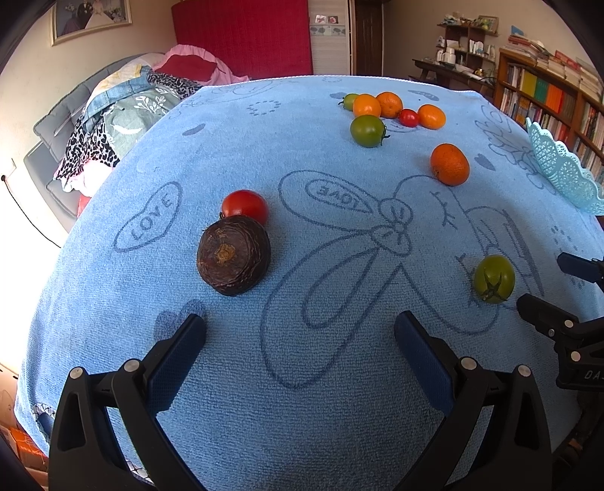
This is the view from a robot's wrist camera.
Find the distance between the surface at (x=230, y=253) and the camera. Roughly is fine. 4 in.
Tell me how far into the scene the surface at (x=175, y=141) sits, measured from the camera. Roughly is fine. 10 in.
camera to the surface at (x=495, y=210) distance pls
Roughly is fine. 6 in.
Give me the depth of the surface at (x=415, y=167). Roughly is fine. 7 in.
